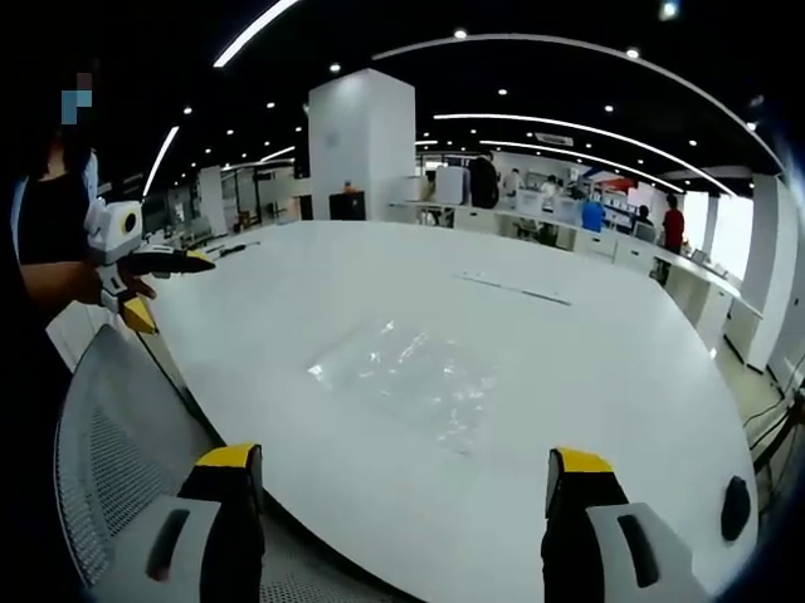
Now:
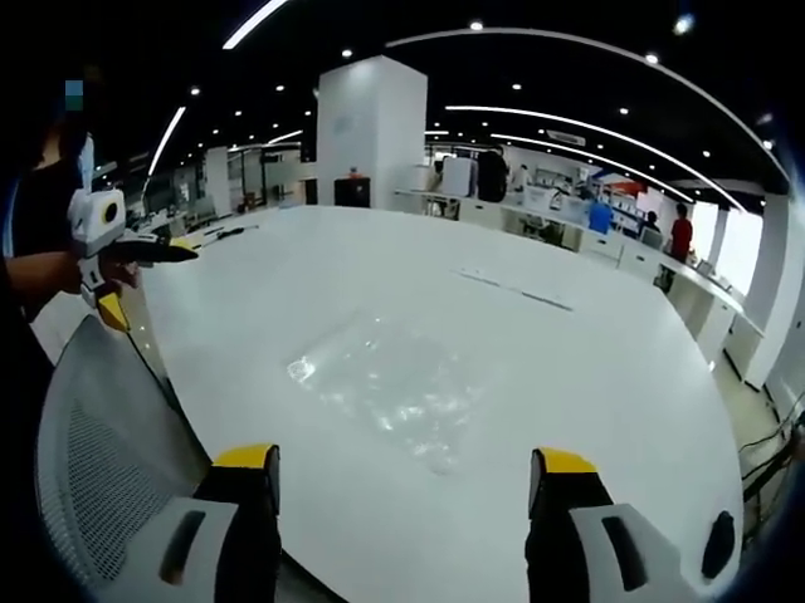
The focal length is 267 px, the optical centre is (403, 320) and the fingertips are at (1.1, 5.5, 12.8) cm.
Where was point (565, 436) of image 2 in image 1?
[574, 423]
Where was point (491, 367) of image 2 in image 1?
[499, 360]
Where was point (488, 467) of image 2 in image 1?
[505, 450]
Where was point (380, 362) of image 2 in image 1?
[394, 361]
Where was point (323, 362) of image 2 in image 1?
[341, 363]
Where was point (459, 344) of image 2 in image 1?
[467, 341]
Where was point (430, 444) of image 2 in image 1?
[449, 430]
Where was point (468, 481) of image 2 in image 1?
[487, 462]
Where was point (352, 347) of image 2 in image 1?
[367, 349]
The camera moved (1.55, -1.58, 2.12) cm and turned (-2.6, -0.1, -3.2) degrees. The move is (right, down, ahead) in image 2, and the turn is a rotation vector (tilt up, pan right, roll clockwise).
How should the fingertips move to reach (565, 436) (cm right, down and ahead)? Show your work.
Same point in image 1: (574, 423)
Lens distortion: too large to triangulate
Depth ≈ 23.4 cm
Right of the camera ≈ 17.8 cm
Down from the camera ≈ 12.8 cm
From the fingertips = (right, down, depth) − fingertips = (17.8, 12.8, 23.4) − (1.1, 5.5, 12.8) = (16.7, 7.3, 10.6) cm
Between the fingers? no
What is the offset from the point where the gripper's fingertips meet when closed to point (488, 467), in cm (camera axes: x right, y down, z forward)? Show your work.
Same point in image 1: (505, 450)
Lens distortion: too large to triangulate
Depth ≈ 21.1 cm
Right of the camera ≈ 7.9 cm
Down from the camera ≈ 13.7 cm
From the fingertips = (right, down, depth) − fingertips = (7.9, 13.7, 21.1) − (1.1, 5.5, 12.8) = (6.8, 8.2, 8.3) cm
Between the fingers? no
